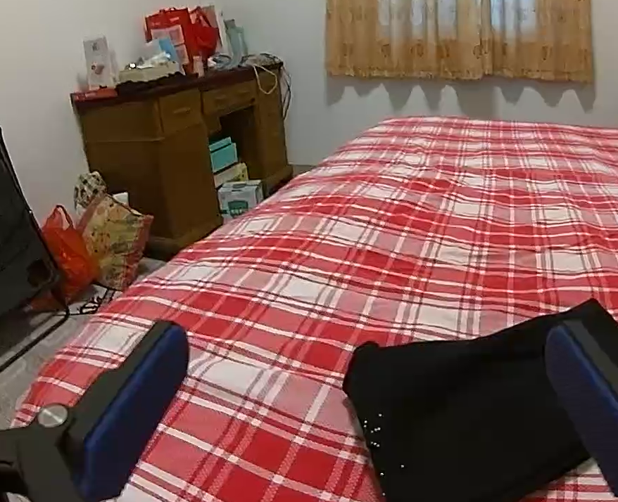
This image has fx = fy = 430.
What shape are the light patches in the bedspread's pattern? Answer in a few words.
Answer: Squares and rectangles
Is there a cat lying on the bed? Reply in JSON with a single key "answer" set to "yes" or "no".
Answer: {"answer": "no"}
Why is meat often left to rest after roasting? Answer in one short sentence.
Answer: Resting helps the meat keep its juices when it is cut.
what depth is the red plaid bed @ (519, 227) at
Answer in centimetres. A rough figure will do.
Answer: 60
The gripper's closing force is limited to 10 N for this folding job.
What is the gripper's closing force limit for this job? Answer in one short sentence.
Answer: The closing force limit is 10 N.
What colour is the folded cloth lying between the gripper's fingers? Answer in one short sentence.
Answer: The cloth is black.
